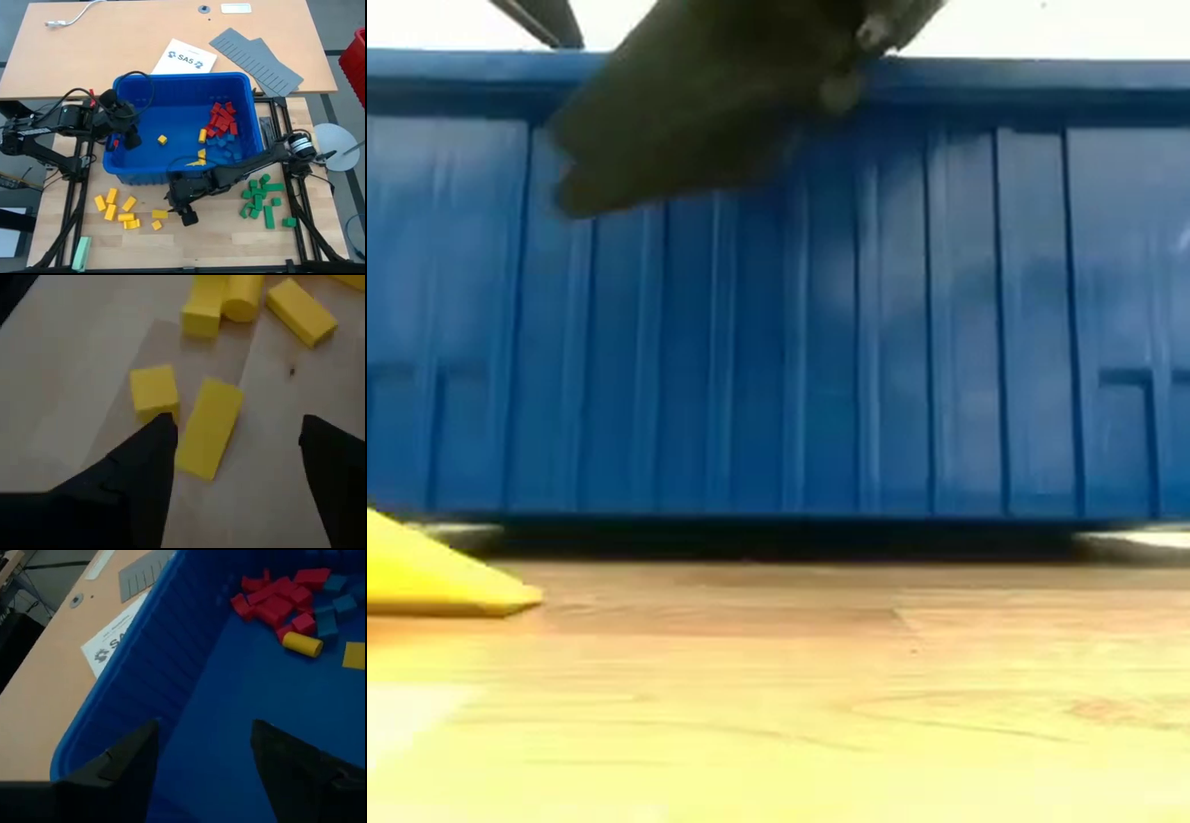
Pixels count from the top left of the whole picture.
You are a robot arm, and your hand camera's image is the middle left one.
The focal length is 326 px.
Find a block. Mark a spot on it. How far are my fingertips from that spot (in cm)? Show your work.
Where the fingertips would meet: at (237, 429), depth: about 10.9 cm
Block: at (208, 427), depth: about 22.1 cm
Forward = object depth - fingertip depth = 22.1 - 10.9 = 11.2 cm
Right of the fingertips: about -0.9 cm
Down from the fingertips: about 1.8 cm
Total distance = sqrt(forward^2 + right^2 + down^2) = sqrt(11.2^2 + (-0.9)^2 + 1.8^2) = 11.4 cm
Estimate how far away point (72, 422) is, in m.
0.234
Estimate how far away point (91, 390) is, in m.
0.246
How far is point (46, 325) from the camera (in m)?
0.270
